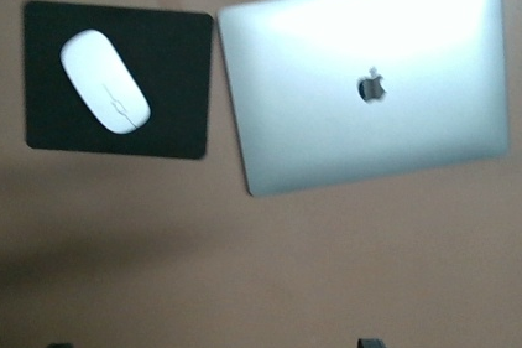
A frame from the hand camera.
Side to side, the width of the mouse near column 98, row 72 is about 57 millimeters.
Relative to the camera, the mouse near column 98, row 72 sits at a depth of 505 millimeters.
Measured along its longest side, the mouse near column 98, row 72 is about 116 millimeters.
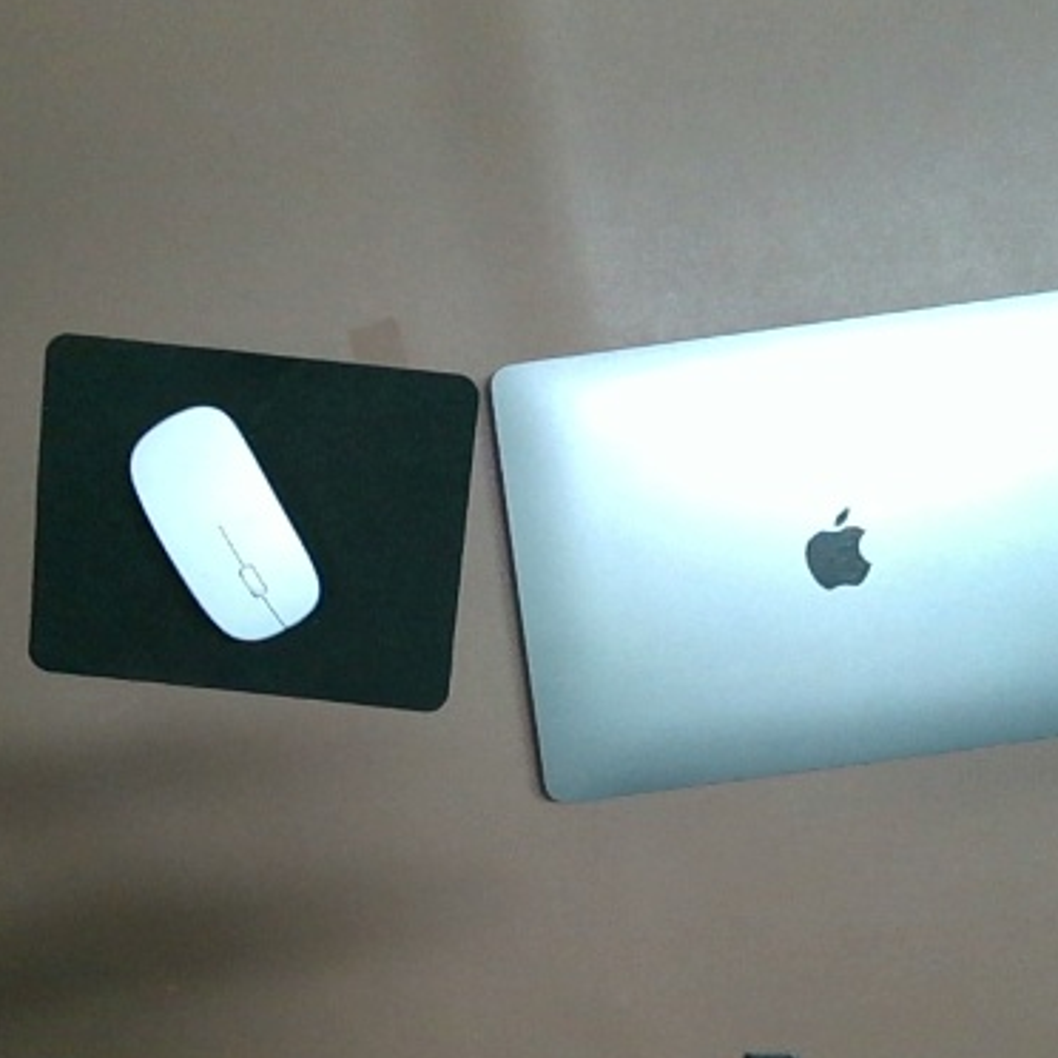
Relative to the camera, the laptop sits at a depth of 524 millimeters.
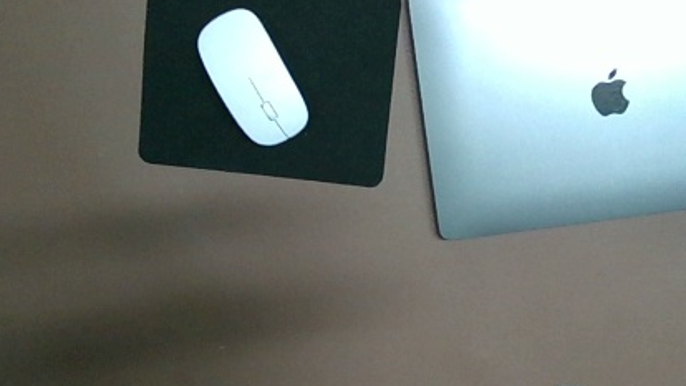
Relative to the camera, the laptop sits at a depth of 524 millimeters.
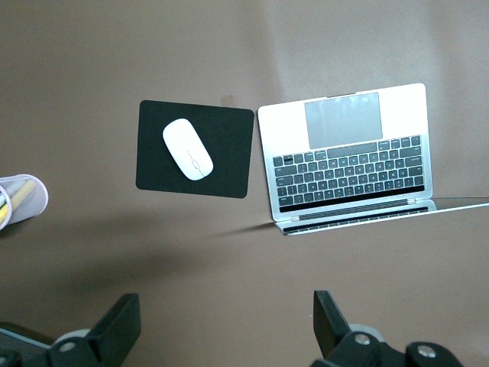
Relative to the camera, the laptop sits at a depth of 537 millimeters.
